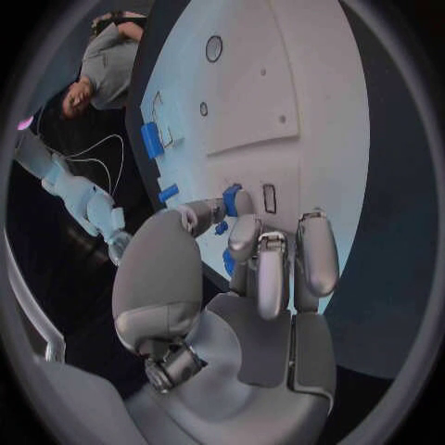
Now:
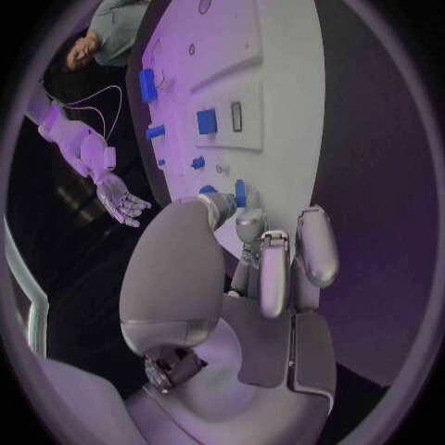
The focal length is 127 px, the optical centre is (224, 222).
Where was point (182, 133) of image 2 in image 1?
[199, 196]
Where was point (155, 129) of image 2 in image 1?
[167, 190]
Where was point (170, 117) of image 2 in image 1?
[182, 177]
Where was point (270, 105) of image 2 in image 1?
[307, 188]
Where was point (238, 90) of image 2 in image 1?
[271, 169]
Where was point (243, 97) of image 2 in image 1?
[277, 180]
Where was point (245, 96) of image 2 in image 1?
[279, 179]
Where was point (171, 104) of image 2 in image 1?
[182, 164]
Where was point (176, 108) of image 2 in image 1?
[190, 170]
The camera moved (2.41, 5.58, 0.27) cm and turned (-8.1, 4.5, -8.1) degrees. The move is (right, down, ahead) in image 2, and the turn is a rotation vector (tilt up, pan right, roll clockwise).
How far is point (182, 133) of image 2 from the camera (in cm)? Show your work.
Match in image 1: (199, 196)
Lens distortion: too large to triangulate
Depth by eye ≈ 19.5 cm
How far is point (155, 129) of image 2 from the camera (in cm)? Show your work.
Match in image 1: (167, 190)
Lens distortion: too large to triangulate
Depth by eye ≈ 20.3 cm
